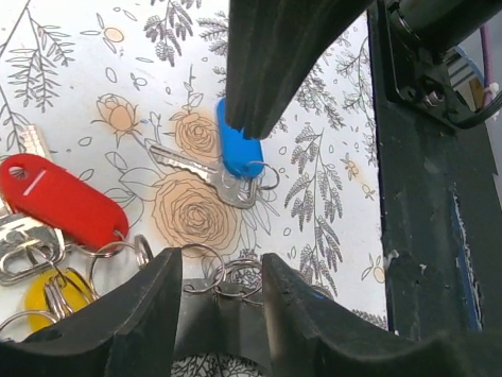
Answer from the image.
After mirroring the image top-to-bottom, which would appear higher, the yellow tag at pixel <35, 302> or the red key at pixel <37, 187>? the yellow tag
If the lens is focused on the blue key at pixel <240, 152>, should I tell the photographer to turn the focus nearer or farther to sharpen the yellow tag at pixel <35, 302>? nearer
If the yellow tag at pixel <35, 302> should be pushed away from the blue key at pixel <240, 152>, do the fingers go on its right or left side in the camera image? right
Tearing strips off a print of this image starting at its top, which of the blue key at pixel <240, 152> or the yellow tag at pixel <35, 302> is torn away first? the blue key
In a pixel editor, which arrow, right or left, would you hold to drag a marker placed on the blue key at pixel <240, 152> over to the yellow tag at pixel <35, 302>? left
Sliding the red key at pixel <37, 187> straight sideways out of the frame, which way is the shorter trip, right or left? left
